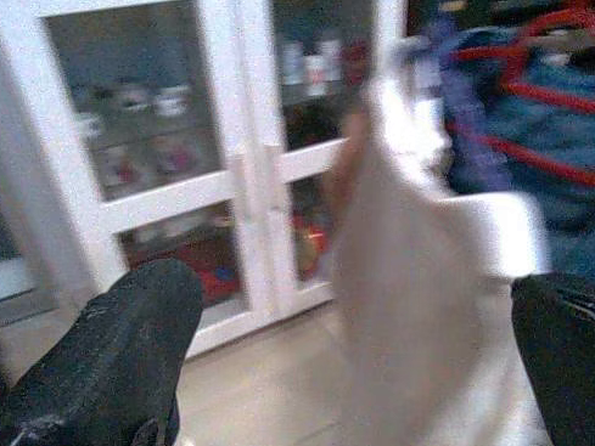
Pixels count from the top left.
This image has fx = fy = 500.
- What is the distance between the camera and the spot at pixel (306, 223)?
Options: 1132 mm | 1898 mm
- 1132 mm
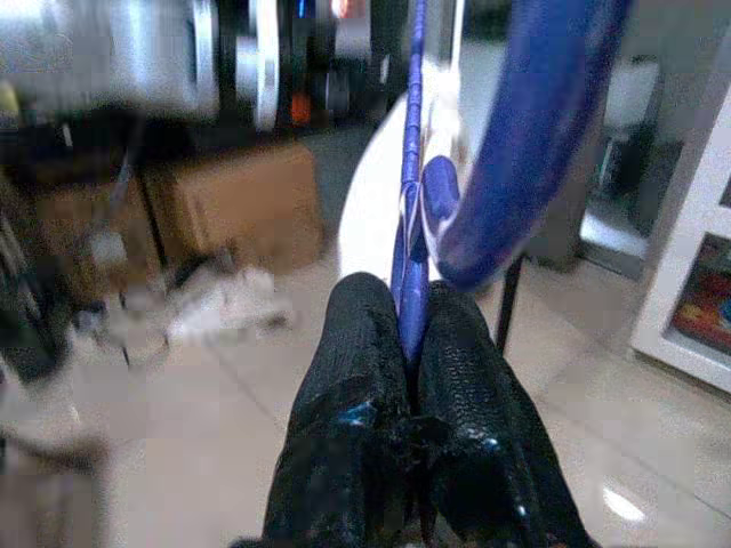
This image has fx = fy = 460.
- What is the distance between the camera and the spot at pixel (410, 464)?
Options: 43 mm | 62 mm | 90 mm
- 62 mm
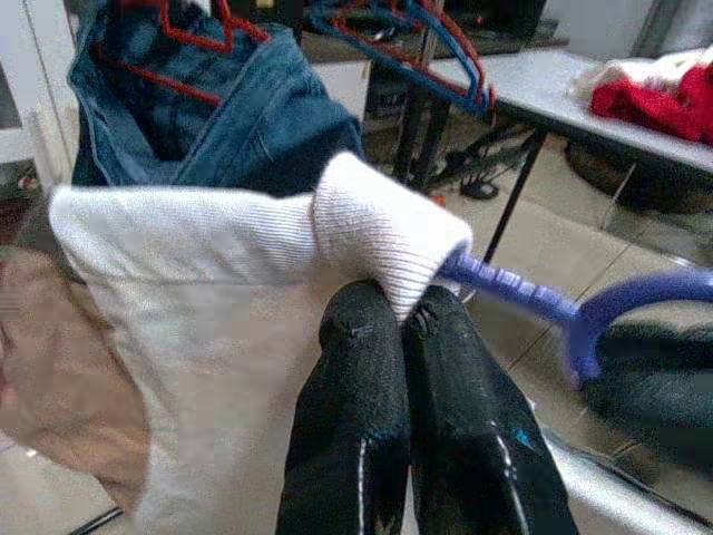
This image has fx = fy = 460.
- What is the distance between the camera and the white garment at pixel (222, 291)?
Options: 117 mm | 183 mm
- 117 mm
